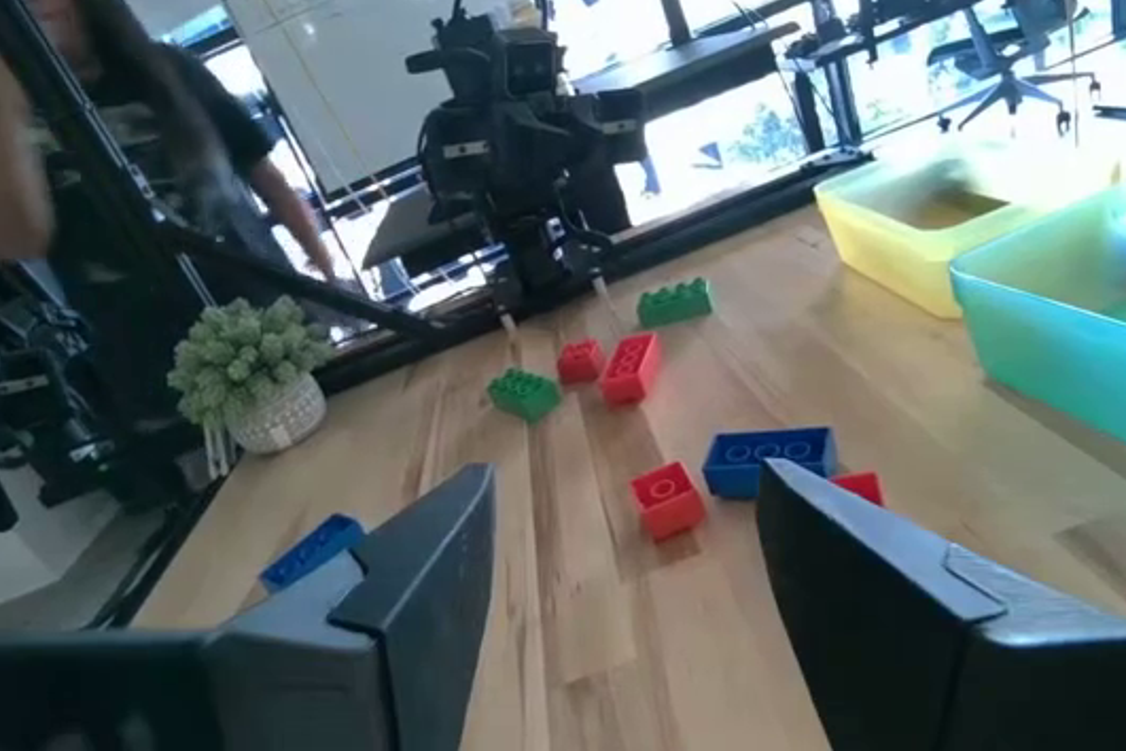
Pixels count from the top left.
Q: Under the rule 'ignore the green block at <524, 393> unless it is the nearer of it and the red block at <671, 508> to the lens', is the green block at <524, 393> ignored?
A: Yes.
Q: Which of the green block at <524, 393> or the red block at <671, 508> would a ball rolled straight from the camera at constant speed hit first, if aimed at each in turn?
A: The red block.
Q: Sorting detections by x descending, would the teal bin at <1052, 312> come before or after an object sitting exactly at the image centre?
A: Before.
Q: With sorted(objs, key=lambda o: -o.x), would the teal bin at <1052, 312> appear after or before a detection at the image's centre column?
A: Before.
